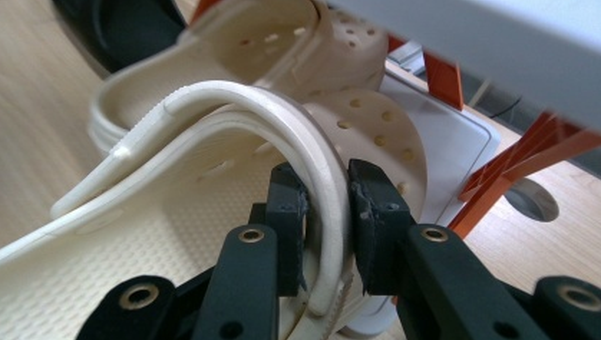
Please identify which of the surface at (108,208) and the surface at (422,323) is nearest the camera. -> The surface at (422,323)
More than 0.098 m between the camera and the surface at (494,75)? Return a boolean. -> False
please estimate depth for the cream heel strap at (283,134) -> 0.093 m
